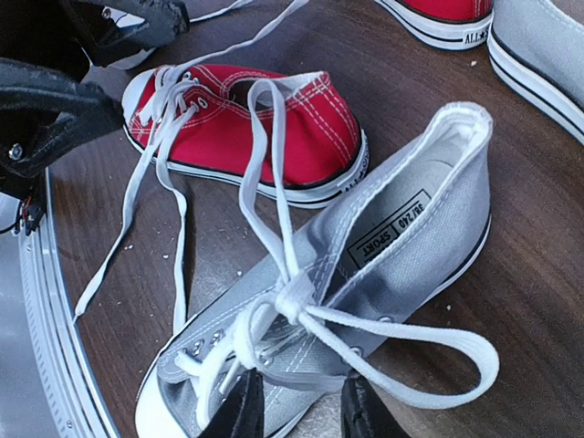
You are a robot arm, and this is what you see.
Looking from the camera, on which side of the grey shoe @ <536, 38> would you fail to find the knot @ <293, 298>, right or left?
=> right
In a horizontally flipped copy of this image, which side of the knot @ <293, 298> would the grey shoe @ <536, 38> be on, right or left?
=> left
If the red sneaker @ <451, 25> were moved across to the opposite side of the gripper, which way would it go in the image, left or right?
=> left
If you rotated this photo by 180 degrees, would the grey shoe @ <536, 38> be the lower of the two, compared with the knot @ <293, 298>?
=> yes
